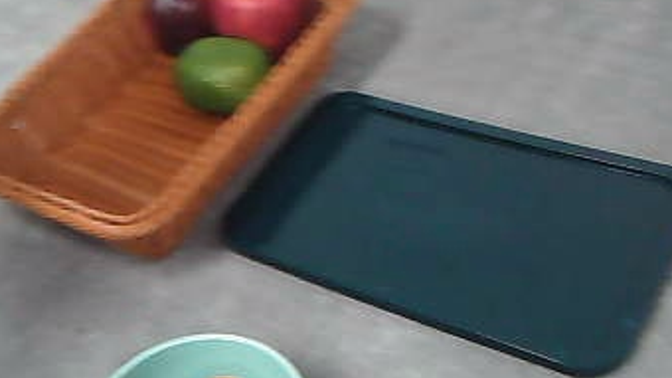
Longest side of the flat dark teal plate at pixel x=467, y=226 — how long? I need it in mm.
about 269 millimeters

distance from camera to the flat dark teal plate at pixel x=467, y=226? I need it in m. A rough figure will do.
about 0.56 meters

